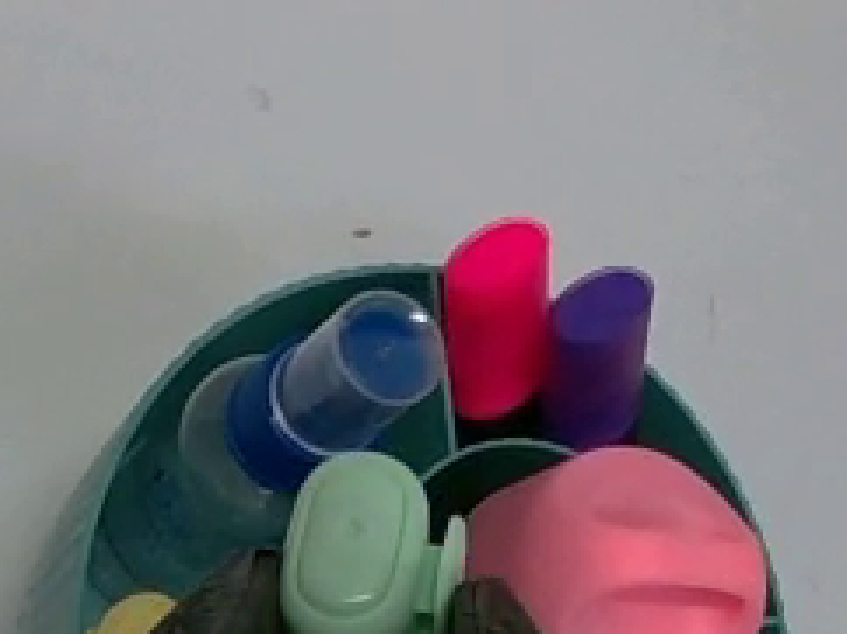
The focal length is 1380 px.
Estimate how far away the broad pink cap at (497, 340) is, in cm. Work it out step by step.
Actual span ≈ 3.8 cm
Opposite edges: (497, 222), (497, 418)
Span in pixels = 418 − 222 = 196 px
Depth = focal length × actual span ÷ span in pixels = 1380 × 3.8 ÷ 196 = 26.8 cm
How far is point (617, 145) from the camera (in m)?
0.433
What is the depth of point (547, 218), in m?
0.413
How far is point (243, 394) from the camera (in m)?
0.214
